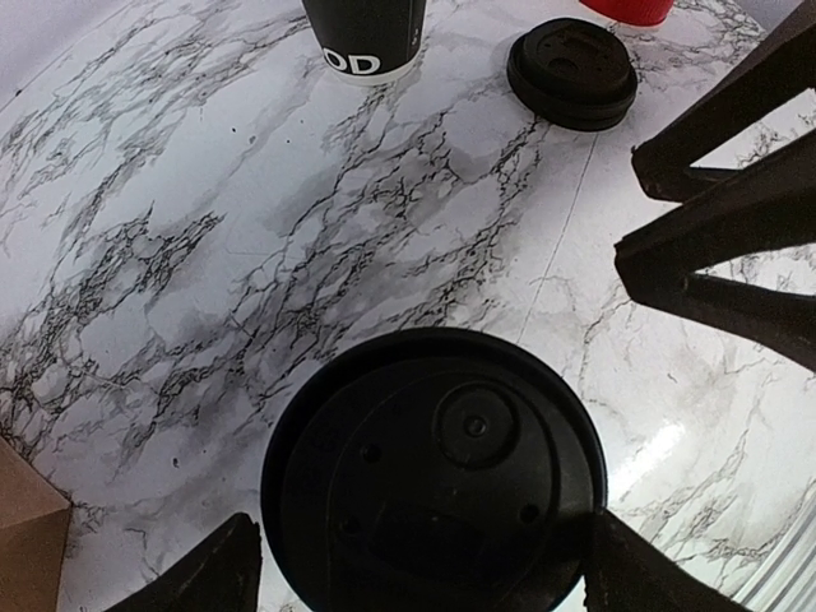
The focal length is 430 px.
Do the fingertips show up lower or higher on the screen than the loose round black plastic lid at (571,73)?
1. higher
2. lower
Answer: 2. lower
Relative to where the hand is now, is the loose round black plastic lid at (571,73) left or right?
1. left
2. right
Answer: 2. right
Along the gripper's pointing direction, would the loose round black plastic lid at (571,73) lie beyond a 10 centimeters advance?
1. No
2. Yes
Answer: 2. Yes
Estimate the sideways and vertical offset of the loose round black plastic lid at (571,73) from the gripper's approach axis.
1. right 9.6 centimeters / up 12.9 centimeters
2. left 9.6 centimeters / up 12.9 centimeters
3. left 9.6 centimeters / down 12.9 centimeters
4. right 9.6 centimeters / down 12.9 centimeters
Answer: 1. right 9.6 centimeters / up 12.9 centimeters
